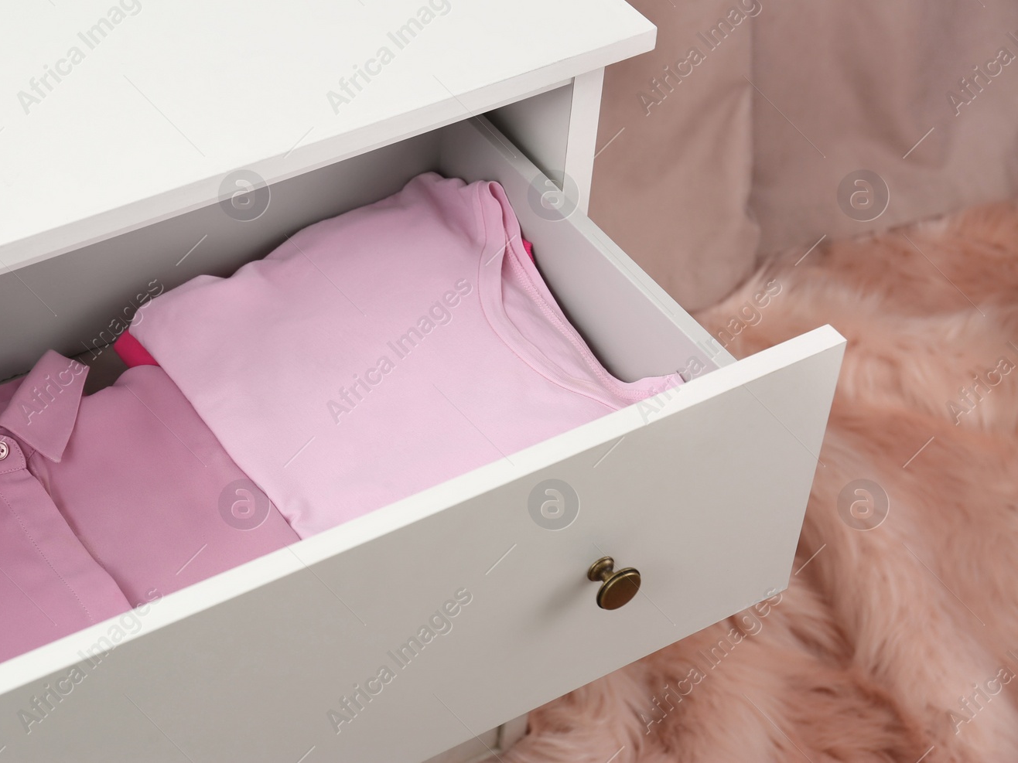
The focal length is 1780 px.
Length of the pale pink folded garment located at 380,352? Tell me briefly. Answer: It measures roughly 30.5cm.
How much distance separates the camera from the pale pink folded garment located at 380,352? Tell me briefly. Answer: Depth: 107.0cm.
